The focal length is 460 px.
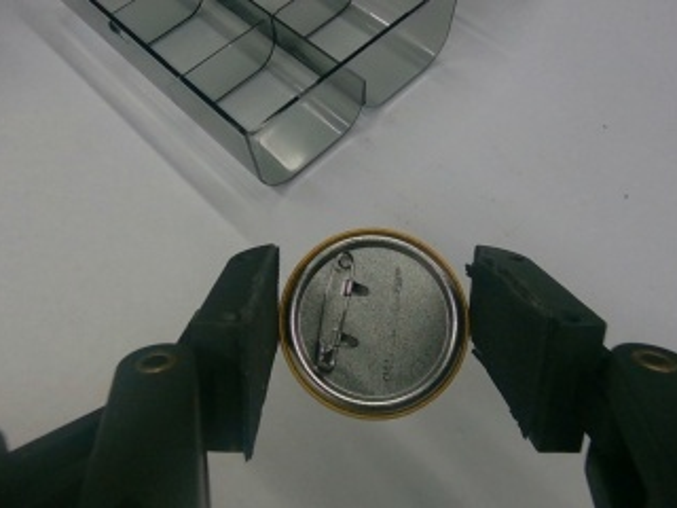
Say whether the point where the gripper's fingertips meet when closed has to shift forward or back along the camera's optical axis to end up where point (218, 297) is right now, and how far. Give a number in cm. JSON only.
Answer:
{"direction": "back", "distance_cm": 3.3}

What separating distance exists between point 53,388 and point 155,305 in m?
0.047

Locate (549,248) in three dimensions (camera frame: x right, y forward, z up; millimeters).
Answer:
(86, 189, 2)

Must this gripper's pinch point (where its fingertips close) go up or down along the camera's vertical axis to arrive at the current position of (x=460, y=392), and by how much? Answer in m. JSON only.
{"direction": "down", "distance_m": 0.044}

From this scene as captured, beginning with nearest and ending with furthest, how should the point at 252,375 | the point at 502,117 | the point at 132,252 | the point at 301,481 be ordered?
the point at 252,375 → the point at 301,481 → the point at 132,252 → the point at 502,117

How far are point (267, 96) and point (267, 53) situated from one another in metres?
0.028

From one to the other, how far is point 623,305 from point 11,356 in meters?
0.240

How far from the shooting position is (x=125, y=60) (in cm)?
24.3

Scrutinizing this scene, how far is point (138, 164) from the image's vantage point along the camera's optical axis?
0.703 ft

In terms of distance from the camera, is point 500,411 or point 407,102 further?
point 407,102

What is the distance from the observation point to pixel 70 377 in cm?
17.4

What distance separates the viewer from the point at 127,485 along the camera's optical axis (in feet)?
0.154

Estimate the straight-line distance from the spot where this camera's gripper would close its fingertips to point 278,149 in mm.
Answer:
90

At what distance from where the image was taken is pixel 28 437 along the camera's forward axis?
16.6 centimetres

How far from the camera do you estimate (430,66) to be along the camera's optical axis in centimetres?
23.2

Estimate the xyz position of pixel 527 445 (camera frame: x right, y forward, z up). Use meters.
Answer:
(0.066, 0.159, -0.066)

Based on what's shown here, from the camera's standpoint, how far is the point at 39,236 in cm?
20.0

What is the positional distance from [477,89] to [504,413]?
150 mm

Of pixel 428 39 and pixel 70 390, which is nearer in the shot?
pixel 70 390

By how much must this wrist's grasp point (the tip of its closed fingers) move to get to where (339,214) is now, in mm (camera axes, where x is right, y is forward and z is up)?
(-7, 86, 23)

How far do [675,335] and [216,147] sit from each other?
20.6 cm

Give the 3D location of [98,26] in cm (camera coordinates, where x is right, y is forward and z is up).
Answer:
(-12.0, 22.6, 11.3)

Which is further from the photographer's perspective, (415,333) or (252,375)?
(415,333)

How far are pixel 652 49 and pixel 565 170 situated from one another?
0.302 feet

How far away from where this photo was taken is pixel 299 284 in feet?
0.323

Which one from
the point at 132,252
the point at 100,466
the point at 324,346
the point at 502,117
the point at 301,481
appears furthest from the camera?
the point at 502,117

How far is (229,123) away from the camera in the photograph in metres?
0.165
